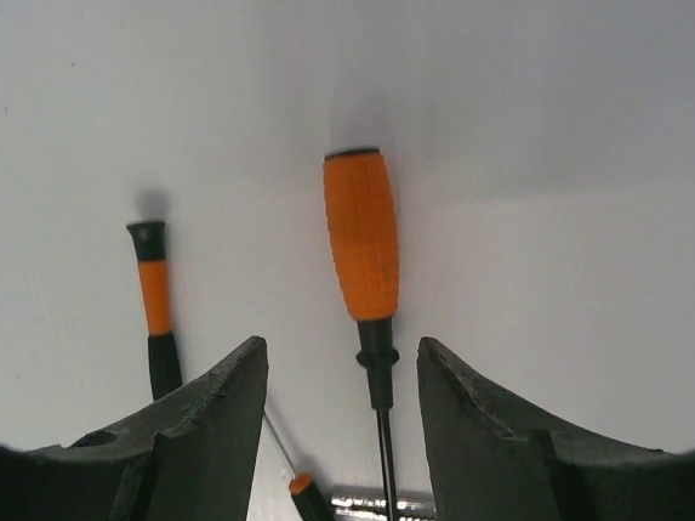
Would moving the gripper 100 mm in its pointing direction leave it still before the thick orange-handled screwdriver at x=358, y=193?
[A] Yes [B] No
[B] No
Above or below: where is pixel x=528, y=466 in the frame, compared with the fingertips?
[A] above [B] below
[B] below
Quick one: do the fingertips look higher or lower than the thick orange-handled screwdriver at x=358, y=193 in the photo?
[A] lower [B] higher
[A] lower
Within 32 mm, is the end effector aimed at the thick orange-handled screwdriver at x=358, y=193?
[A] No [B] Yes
[B] Yes
